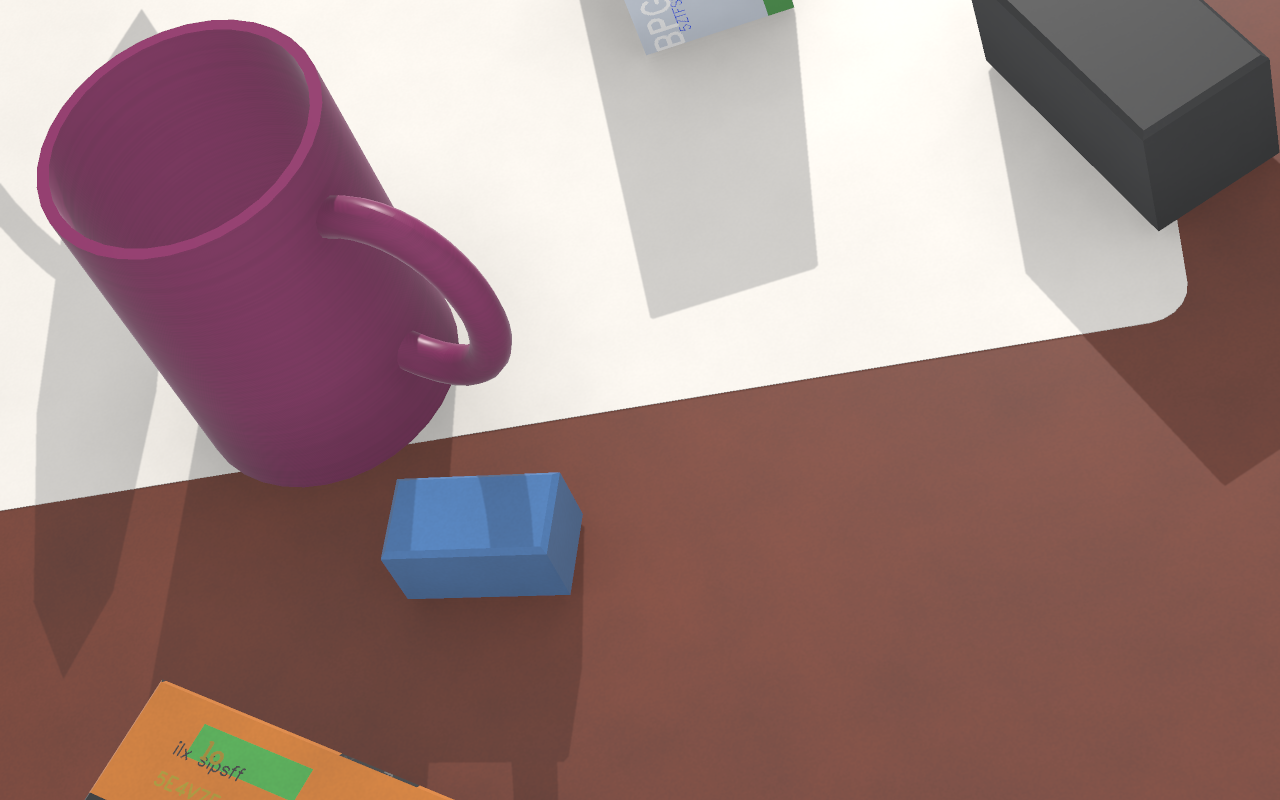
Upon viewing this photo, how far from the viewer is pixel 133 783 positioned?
20.16 inches

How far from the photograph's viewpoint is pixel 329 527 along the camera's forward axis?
24.85 inches

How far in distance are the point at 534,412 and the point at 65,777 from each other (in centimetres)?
14.3

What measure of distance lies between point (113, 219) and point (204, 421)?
54 mm

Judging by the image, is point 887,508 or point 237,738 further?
point 887,508

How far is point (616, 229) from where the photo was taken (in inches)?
25.97

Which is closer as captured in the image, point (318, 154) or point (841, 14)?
point (318, 154)

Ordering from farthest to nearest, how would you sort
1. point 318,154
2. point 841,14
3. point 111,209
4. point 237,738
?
point 841,14 > point 111,209 > point 318,154 > point 237,738

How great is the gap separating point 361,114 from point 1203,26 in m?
0.236

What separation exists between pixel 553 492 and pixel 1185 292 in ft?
0.511

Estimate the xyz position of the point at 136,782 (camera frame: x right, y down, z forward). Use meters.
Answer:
(-0.101, 0.077, 0.512)

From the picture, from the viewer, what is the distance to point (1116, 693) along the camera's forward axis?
21.63 inches

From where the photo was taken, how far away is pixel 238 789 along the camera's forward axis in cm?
50.5

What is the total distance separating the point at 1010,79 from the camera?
647 millimetres

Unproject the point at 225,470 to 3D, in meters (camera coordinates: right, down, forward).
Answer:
(-0.105, 0.018, 0.650)

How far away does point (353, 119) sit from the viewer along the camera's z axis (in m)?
0.708

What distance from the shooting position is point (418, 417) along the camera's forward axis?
63.7cm
